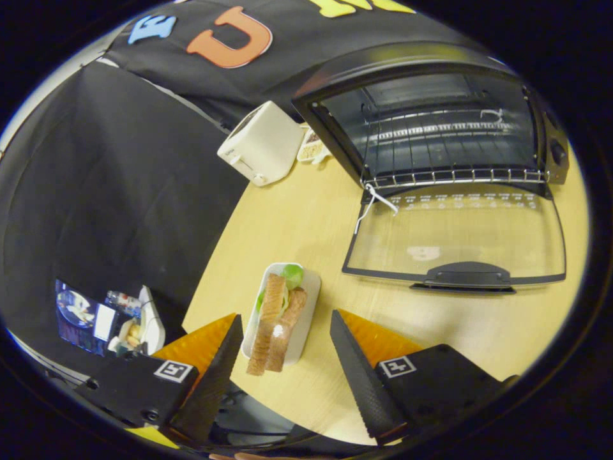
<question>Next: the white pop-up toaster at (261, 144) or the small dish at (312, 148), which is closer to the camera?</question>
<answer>white pop-up toaster</answer>
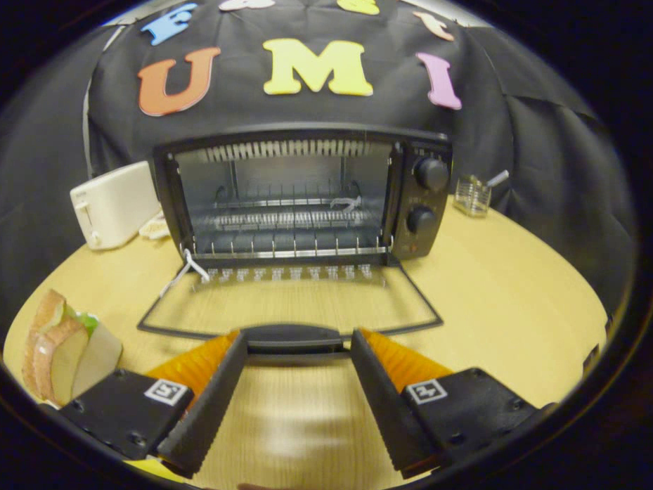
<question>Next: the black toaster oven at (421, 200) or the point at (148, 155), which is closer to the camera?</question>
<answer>black toaster oven at (421, 200)</answer>
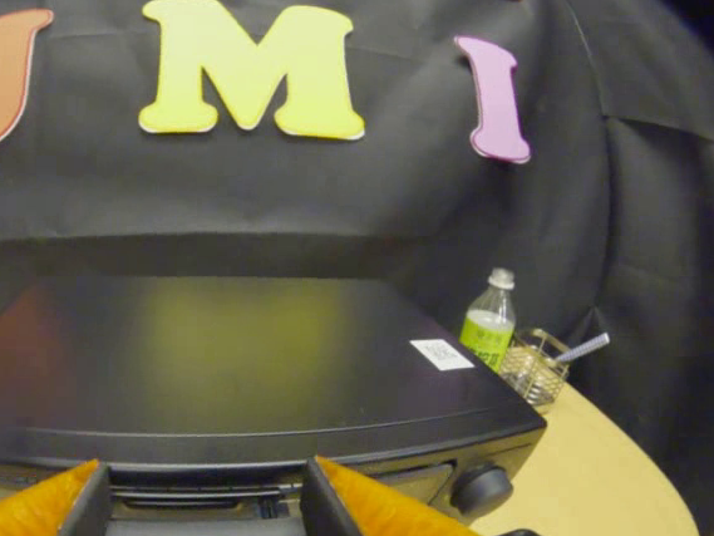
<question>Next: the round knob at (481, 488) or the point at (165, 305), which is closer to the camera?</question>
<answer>round knob at (481, 488)</answer>
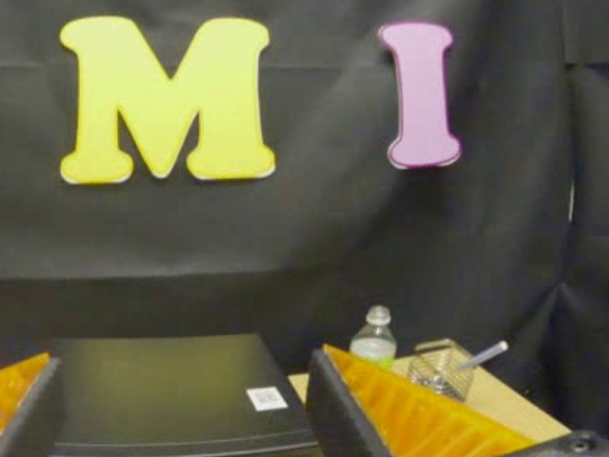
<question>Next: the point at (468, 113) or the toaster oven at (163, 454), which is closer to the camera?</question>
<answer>toaster oven at (163, 454)</answer>
